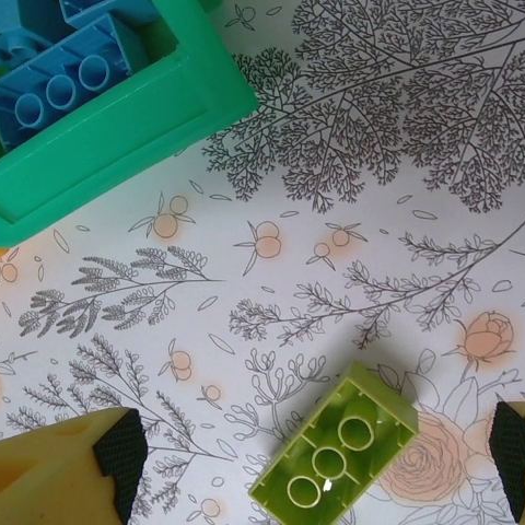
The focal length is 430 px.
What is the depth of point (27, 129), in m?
0.173
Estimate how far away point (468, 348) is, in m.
0.163
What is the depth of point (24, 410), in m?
0.213
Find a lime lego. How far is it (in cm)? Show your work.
Location: (331, 461)
Endpoints: (302, 427), (370, 484)
Size in the image = √((370 - 302)² + (484 - 427)²) = 89 px
Physical size ≈ 3.1 cm
Distance = focal length × physical size / size in the image = 430 × 3.1 / 89 = 15.0 cm
